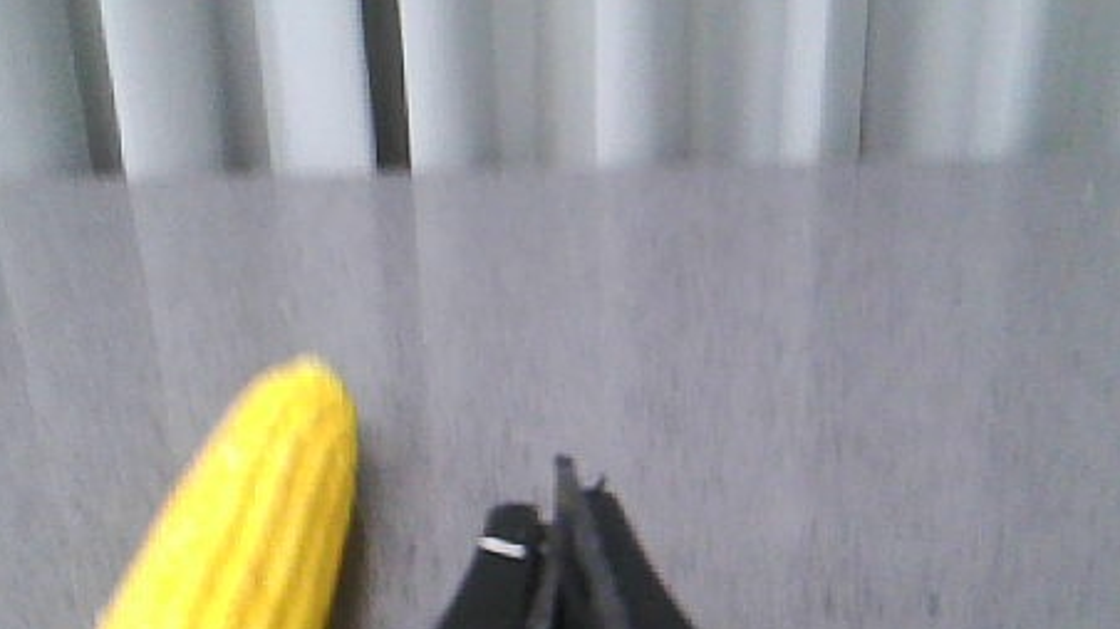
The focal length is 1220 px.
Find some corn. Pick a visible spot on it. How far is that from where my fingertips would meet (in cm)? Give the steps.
Where the fingertips would meet: at (568, 593), depth ≈ 11.7 cm
Corn: at (236, 570), depth ≈ 29.4 cm
Forward = object depth - fingertip depth = 29.4 - 11.7 = 17.7 cm
Right of the fingertips ≈ -7.5 cm
Down from the fingertips ≈ 4.3 cm
Total distance = sqrt(forward^2 + right^2 + down^2) = sqrt(17.7^2 + (-7.5)^2 + 4.3^2) = 19.7 cm
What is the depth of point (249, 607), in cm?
28.6
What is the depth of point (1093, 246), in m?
0.601
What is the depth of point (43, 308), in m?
0.565
